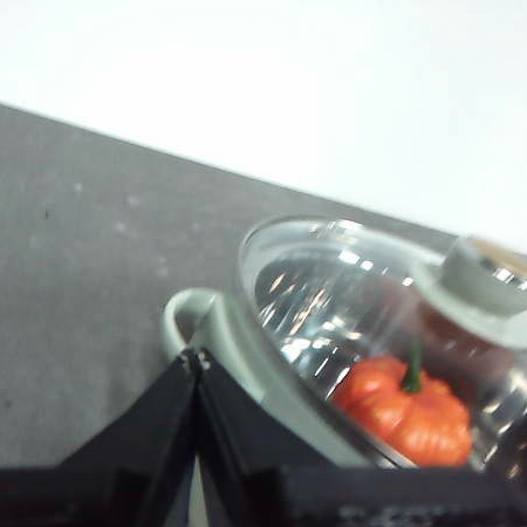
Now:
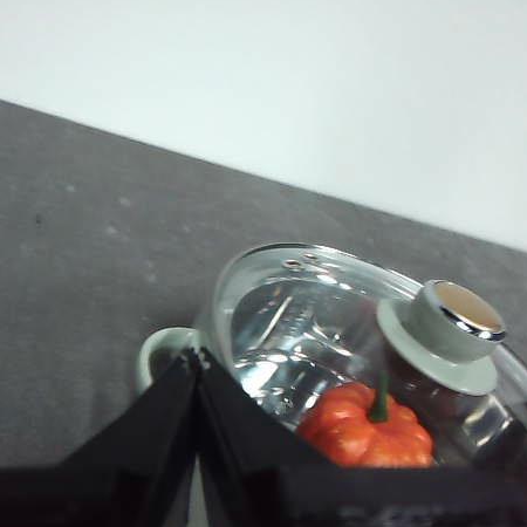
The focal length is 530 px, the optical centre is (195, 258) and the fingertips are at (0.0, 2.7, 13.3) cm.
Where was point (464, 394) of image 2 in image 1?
[505, 349]
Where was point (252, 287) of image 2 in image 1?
[272, 259]
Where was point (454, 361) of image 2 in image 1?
[495, 314]
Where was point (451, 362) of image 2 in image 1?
[492, 315]
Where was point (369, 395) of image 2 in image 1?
[401, 368]
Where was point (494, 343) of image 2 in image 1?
out of view
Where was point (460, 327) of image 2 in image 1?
[499, 279]
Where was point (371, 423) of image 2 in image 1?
[406, 394]
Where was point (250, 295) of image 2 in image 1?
[270, 267]
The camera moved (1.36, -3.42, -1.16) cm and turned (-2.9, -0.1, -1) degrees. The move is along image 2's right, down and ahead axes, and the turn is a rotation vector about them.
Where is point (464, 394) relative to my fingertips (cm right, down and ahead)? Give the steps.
Same point in image 1: (505, 349)
Lens distortion: small
Without the rotation = (505, 349) rotated by (2.9, 0.1, 1) degrees = (502, 327)
Shift in y = 327 - 394 = -67 px
Pixels from centre = 327 - 258 = 69 px
Depth = (focal length · move down - pixels from centre · move ahead) / shift = (530 · (-3.42) - 69 · (-1.16)) / (-67) = (-1812.6 - (-80.04)) / (-67) = -1732.56 / (-67) = 25.9 cm
Right of the camera = (x - centre x) · depth / focal length = (464 - 195) · 25.9 / 530 = 13.1 cm
Down from the camera = (y - centre y) · depth / focal length = (394 - 258) · 25.9 / 530 = 6.6 cm
From the fingertips = (right, down, depth) - fingertips = (13.1, 6.6, 25.9) - (0.0, 2.7, 13.3) = (13.1, 3.9, 12.6) cm
Is that point where the fingertips would close? no
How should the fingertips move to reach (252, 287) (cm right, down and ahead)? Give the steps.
Same point in image 1: (272, 259)
Lens distortion: small
Without the rotation = (272, 259) rotated by (2.9, 0.1, 1) degrees = (273, 234)
Shift in y = 234 - 287 = -53 px
Pixels from centre = 234 - 258 = -24 px
Depth = (focal length · move down - pixels from centre · move ahead) / shift = (530 · (-3.42) - (-24) · (-1.16)) / (-53) = (-1812.6 - 27.84) / (-53) = -1840.44 / (-53) = 34.7 cm
Right of the camera = (x - centre x) · depth / focal length = (252 - 195) · 34.7 / 530 = 3.7 cm
Down from the camera = (y - centre y) · depth / focal length = (287 - 258) · 34.7 / 530 = 1.9 cm
From the fingertips = (right, down, depth) - fingertips = (3.7, 1.9, 34.7) - (0.0, 2.7, 13.3) = (3.7, -0.8, 21.4) cm
Is that point where the fingertips would close? no
